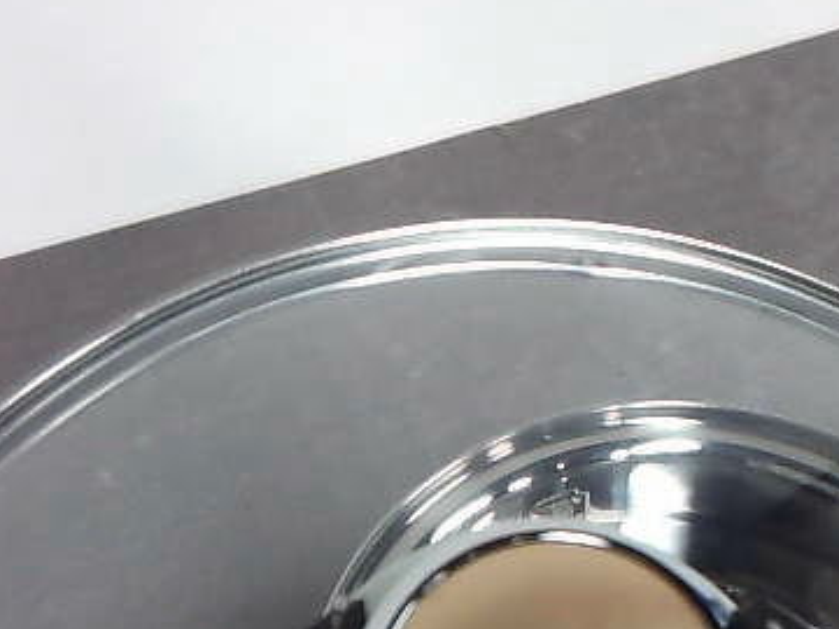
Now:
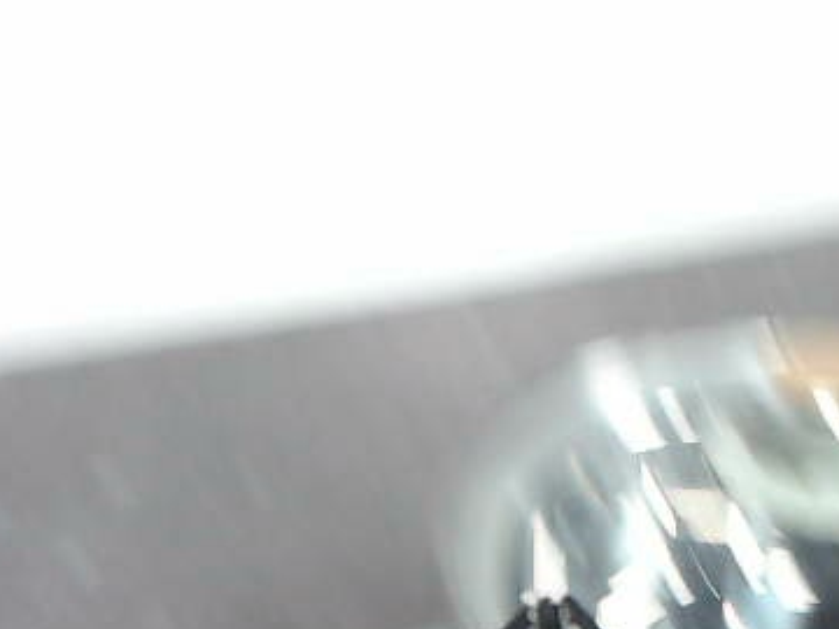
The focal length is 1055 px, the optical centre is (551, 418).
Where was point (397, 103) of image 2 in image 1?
[210, 1]
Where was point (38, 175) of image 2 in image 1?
out of view
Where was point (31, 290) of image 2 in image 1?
out of view
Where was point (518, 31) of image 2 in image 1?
out of view
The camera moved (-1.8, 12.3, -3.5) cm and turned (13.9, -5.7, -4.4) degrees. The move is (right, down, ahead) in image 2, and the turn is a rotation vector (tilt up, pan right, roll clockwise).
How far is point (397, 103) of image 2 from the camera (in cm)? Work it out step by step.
Same point in image 1: (210, 1)
Lens distortion: small
Without the rotation = (210, 1) rotated by (-13.9, 5.7, 4.4) degrees = (361, 264)
Parallax in y = 264 − 103 = 161 px
Pixels from centre = 264 − 418 = -154 px
Depth = (focal length × move down − pixels from centre × move ahead) ÷ parallax = (1055 × 12.3 − (-154) × (-3.5)) ÷ 161 = (12976.5 − 539) ÷ 161 = 12437.5 ÷ 161 = 77.3 cm
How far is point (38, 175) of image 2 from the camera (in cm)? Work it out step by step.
Same point in image 1: out of view, so can't triangulate
Depth ≈ 70.3 cm
